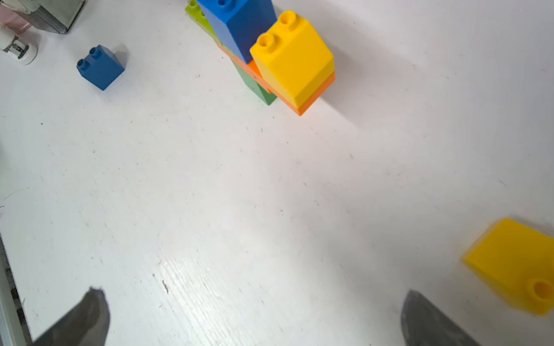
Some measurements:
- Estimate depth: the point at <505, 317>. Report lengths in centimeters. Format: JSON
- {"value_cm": 18.0}
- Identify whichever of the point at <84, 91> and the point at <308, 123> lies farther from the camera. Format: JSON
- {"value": "point at <84, 91>"}
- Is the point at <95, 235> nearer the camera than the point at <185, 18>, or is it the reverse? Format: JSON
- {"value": "point at <95, 235>"}
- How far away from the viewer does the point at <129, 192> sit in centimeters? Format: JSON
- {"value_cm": 24.8}
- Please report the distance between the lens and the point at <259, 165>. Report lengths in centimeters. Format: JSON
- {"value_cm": 22.9}
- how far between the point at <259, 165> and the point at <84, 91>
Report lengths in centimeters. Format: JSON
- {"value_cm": 21.9}
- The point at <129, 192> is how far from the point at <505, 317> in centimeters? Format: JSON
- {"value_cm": 26.7}
